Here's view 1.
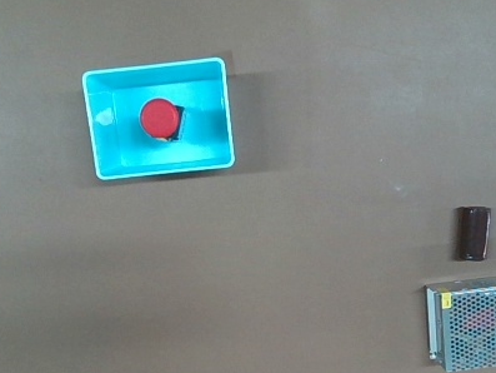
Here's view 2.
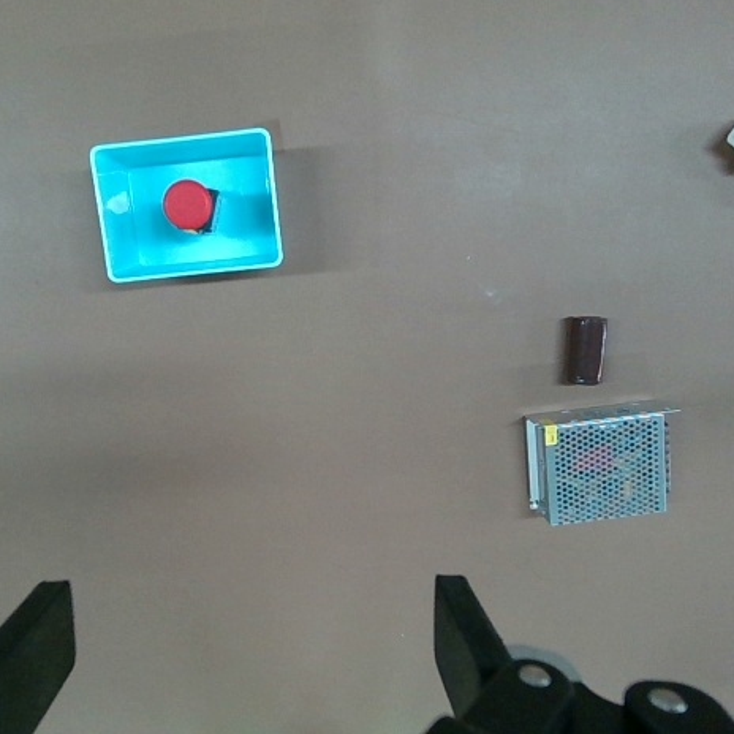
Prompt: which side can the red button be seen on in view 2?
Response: left

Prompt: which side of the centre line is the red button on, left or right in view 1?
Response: left

